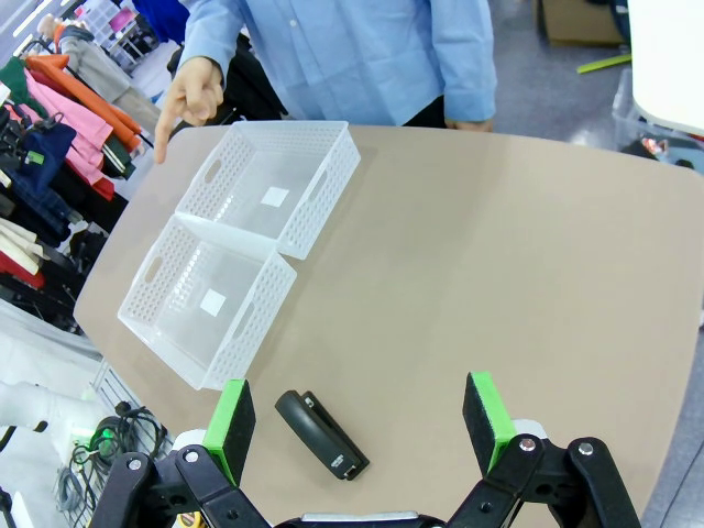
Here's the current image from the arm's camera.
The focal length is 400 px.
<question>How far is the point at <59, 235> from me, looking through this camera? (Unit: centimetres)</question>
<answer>That's 163.6 centimetres.</answer>
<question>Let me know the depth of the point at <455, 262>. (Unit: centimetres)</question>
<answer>That's 46.6 centimetres.</answer>
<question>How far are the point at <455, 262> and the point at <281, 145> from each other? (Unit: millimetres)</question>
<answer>~403 millimetres</answer>
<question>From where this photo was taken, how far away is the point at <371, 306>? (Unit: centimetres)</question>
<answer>Depth: 49.2 centimetres.</answer>
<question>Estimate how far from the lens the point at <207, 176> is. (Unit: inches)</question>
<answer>Maybe 30.0 inches.</answer>
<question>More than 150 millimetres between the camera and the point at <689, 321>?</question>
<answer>Yep.</answer>
